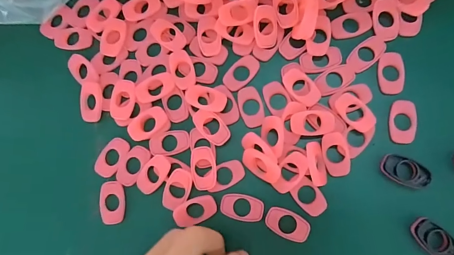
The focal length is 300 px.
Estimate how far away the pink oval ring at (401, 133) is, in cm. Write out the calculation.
Edge pixels: (402, 100), (402, 144)
True span ~ 3.3 cm
Span in the image = 144 - 100 = 44 px
Depth = focal length * true span / span in the image = 300 * 3.3 / 44 = 22.5 cm
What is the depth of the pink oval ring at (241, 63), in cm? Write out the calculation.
Edge pixels: (256, 59), (227, 88)
True span ~ 3.3 cm
Span in the image = sqrt((256 - 227)**2 + (88 - 59)**2) = 41 px
Depth = focal length * true span / span in the image = 300 * 3.3 / 41 = 24.1 cm
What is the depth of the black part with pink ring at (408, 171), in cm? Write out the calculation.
Edge pixels: (380, 161), (431, 181)
True span ~ 3.9 cm
Span in the image = sqrt((431 - 380)**2 + (181 - 161)**2) = 55 px
Depth = focal length * true span / span in the image = 300 * 3.9 / 55 = 21.3 cm
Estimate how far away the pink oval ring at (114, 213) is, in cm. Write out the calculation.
Edge pixels: (112, 181), (112, 224)
True span ~ 3.4 cm
Span in the image = 224 - 181 = 43 px
Depth = focal length * true span / span in the image = 300 * 3.4 / 43 = 23.7 cm
